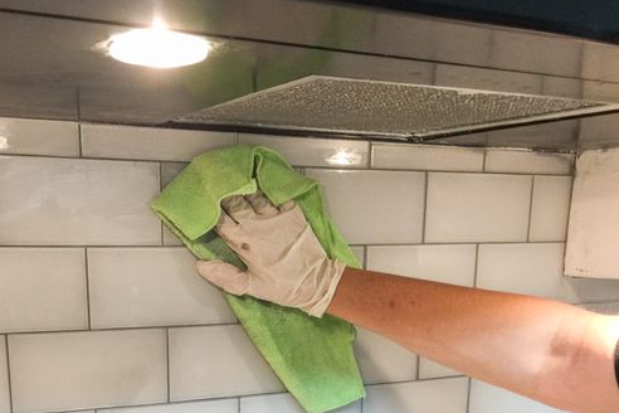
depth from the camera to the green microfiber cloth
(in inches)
Around 39.8 inches.

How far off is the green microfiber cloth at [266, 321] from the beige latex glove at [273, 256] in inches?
Around 2.9 inches.

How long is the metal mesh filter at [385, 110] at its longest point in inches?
Around 14.7 inches.

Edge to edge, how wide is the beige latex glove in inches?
Around 3.6 inches.

